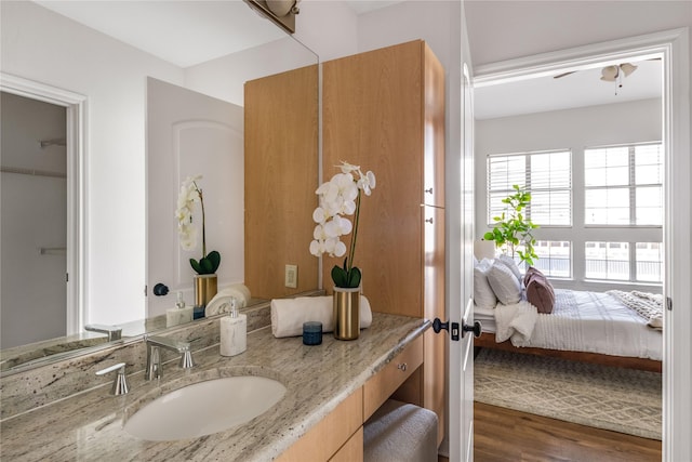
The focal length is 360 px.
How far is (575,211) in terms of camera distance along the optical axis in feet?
17.1

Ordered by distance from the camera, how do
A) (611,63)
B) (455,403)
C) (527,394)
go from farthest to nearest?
(527,394) → (611,63) → (455,403)

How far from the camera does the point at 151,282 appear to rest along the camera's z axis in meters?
1.11

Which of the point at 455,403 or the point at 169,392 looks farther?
the point at 455,403

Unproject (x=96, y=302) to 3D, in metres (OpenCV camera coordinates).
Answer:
(-0.65, 0.19, 0.94)

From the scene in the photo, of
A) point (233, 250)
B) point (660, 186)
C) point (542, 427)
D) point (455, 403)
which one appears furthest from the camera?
point (660, 186)

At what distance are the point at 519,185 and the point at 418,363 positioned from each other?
4796 mm

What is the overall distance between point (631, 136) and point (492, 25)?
428 cm

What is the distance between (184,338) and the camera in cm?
117

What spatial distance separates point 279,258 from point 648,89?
17.2ft

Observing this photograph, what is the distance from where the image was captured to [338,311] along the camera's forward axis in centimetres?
134

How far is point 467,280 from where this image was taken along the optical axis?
5.10 ft

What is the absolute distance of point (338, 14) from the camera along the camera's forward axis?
2117 mm

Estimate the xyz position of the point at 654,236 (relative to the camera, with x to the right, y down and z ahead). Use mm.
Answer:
(4083, 72, 4785)

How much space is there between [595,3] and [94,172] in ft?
7.37

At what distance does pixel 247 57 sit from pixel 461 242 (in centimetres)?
110

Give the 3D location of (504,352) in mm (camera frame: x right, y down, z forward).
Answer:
(1647, 1259, 3762)

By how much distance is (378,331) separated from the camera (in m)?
1.46

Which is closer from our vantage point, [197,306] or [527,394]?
[197,306]

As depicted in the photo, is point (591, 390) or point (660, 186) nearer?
point (591, 390)

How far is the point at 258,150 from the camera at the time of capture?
161cm

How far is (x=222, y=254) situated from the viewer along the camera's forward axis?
139 centimetres

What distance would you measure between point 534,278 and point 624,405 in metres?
1.13
